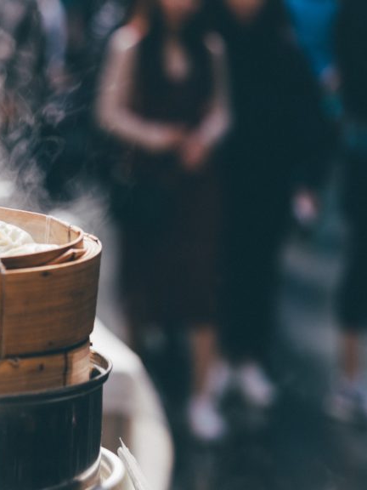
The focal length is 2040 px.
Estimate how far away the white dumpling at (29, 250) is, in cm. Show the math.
Opposite edges: (7, 252), (55, 244)
Actual size ≈ 4.2 cm
Size in the image = sqrt((55 - 7)^2 + (252 - 244)^2) = 49 px
Depth = focal length * actual size / size in the image = 2040 * 4.2 / 49 = 174.9 cm
